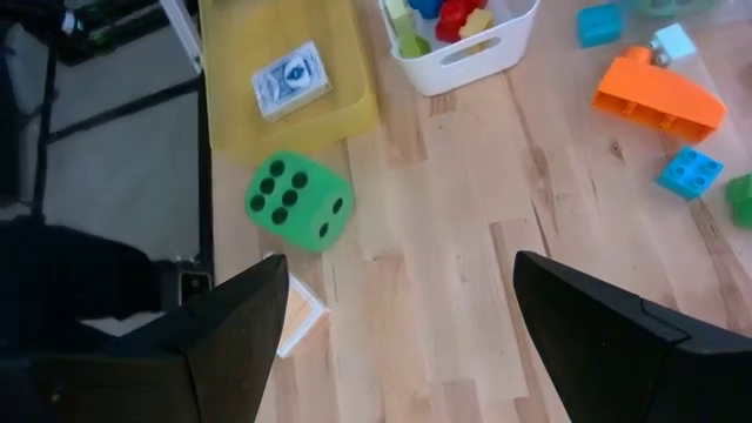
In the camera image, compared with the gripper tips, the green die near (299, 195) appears higher.
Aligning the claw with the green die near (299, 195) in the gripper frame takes 8 cm left and 6 cm down.
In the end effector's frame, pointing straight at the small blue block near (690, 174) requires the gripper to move down.
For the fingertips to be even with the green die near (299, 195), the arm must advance 24 cm.
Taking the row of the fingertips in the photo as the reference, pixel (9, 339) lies below it.
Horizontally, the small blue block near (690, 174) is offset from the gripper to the right.
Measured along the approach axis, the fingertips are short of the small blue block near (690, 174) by 21 cm.
